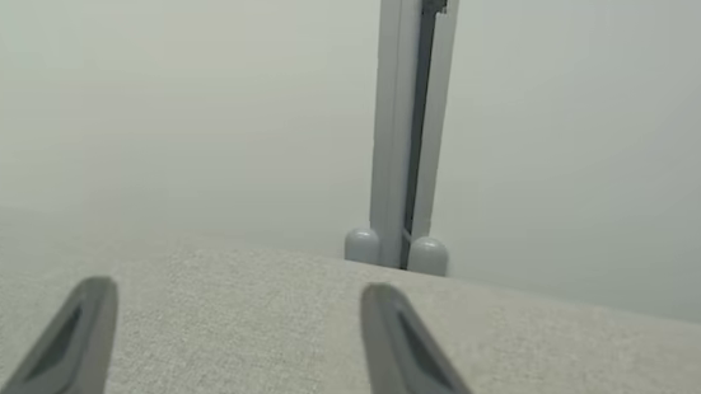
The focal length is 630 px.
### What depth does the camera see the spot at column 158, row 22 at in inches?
26.8in

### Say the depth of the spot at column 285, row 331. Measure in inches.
12.8in

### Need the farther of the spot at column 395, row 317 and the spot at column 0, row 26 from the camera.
the spot at column 0, row 26

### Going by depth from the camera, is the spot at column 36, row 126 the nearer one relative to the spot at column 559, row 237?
no

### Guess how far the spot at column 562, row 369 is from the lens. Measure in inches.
12.4in

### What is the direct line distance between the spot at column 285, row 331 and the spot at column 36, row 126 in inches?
24.7in

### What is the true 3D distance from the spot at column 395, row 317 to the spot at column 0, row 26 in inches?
32.1in

